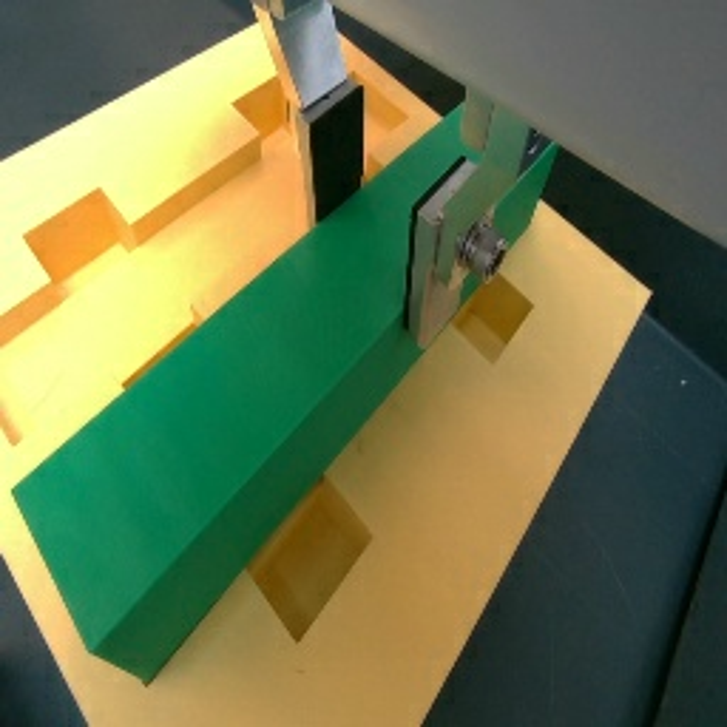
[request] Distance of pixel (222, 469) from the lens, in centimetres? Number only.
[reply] 10.4
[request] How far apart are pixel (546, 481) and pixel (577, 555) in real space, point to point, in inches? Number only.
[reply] 2.7
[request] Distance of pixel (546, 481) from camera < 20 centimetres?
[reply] Yes
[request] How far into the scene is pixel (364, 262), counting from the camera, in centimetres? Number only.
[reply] 13.6
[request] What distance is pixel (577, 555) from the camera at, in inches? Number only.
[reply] 7.9
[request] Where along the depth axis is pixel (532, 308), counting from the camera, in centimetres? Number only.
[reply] 18.6
